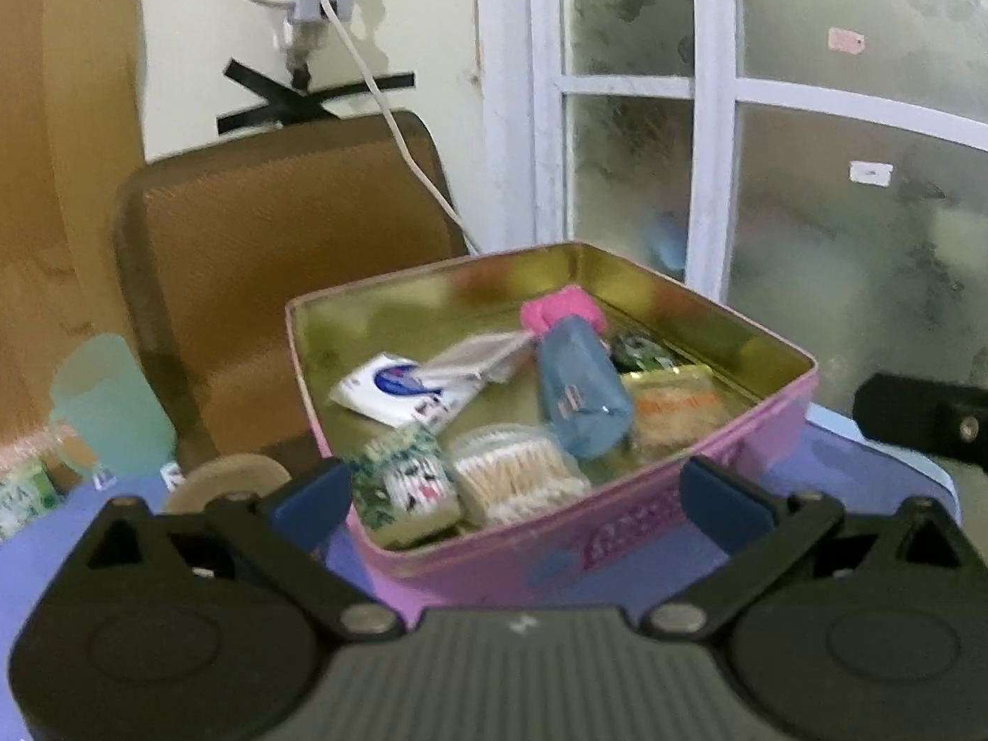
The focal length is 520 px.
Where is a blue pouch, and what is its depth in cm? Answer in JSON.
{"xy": [585, 403], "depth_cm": 26.8}
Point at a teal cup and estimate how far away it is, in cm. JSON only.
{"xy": [100, 394], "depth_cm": 27.0}
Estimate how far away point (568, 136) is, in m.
0.534
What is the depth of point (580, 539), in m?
0.208
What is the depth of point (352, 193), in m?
0.443
